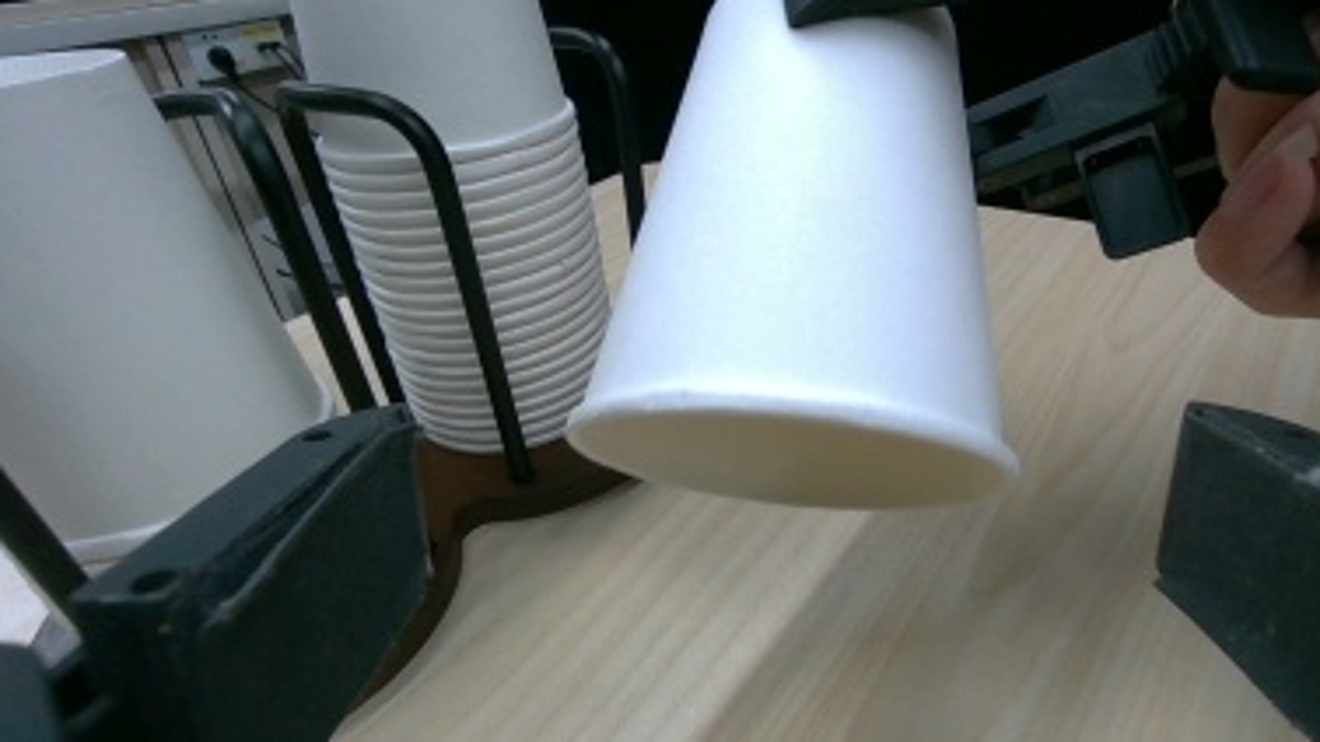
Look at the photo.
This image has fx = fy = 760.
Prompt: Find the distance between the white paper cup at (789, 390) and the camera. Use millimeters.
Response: Depth: 105 mm.

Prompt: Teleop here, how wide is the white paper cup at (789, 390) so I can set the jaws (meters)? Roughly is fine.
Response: Roughly 0.06 m.

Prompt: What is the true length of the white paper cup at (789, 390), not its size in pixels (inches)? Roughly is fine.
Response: Approximately 4 in.

